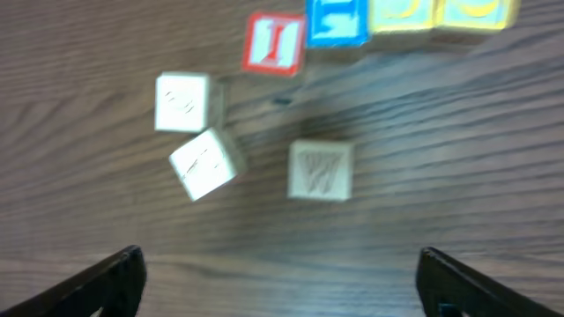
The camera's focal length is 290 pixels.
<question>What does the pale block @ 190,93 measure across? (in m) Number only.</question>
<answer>0.040</answer>
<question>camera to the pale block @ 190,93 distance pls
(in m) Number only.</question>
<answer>0.159</answer>
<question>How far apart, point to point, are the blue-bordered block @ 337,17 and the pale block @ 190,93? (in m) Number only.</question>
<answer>0.087</answer>
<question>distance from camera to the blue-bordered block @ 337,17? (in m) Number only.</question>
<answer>0.139</answer>
